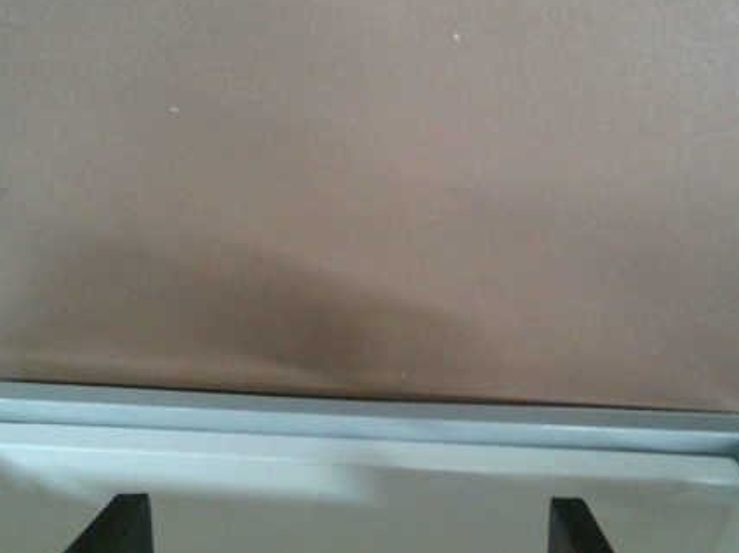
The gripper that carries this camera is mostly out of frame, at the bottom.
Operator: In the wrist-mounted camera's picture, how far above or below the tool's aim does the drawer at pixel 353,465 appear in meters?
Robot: up by 0.002 metres
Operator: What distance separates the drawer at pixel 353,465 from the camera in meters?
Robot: 0.205 metres
